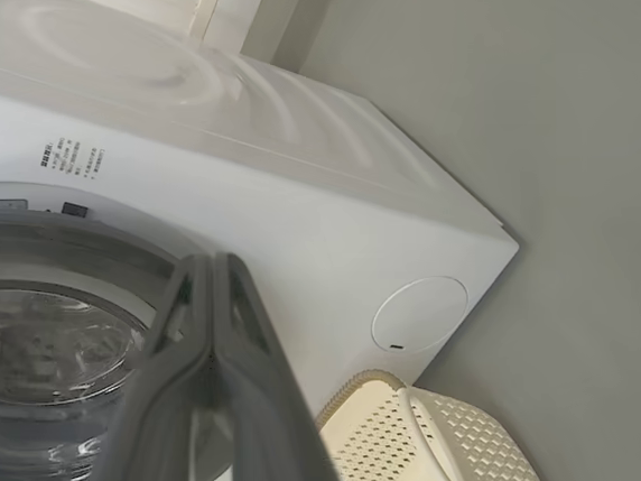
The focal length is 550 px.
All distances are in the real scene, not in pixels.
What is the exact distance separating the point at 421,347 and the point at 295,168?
0.831ft

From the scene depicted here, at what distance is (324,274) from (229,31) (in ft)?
2.763

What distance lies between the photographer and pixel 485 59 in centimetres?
69.7

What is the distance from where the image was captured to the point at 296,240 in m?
0.492

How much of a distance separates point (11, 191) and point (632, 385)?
20.08 inches

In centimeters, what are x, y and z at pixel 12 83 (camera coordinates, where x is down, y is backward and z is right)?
(-11.7, -36.4, -22.9)

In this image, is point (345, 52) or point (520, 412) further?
point (345, 52)

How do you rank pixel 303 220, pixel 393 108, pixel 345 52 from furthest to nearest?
pixel 345 52 → pixel 393 108 → pixel 303 220

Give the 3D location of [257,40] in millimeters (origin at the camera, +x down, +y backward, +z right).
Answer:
(-421, -1123, -131)

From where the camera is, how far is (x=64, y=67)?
42.8 centimetres

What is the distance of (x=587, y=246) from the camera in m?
0.547

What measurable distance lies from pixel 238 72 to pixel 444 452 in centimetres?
46.0

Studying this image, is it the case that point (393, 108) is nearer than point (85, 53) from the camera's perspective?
No

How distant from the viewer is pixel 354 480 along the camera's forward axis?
664 mm

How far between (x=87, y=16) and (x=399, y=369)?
53.6cm

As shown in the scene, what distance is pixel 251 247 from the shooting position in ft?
1.581

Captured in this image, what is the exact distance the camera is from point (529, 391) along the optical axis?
57.3cm

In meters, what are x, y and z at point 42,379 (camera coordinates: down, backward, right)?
(0.149, -0.540, -0.289)

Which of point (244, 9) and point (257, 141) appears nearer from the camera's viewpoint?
point (257, 141)

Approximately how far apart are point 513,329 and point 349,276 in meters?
0.181

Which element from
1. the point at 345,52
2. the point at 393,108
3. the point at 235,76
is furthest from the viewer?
the point at 345,52

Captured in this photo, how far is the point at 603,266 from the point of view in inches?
20.97

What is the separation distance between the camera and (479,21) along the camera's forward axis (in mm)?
718
